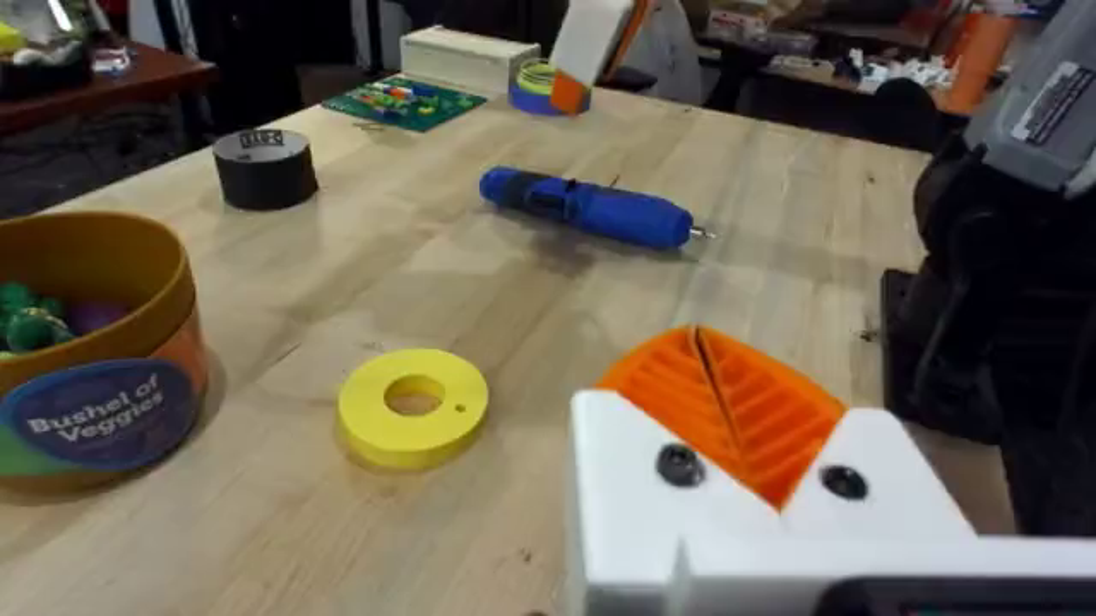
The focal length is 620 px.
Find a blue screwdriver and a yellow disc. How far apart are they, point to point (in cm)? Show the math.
Blue screwdriver: pixel (629, 216), depth ≈ 55.3 cm
Yellow disc: pixel (401, 442), depth ≈ 34.5 cm
Difference in the image plane ≈ 22.1 cm
Depth difference = 55.3 - 34.5 = 20.8 cm
Distance = √(difference in the image plane² + depth difference²) = √(22.1² + 20.8²) = 30.3 cm
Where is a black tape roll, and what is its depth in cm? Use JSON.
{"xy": [264, 156], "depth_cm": 57.2}
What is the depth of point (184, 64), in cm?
124.7
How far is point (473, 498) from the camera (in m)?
0.336
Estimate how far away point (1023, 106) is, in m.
0.325
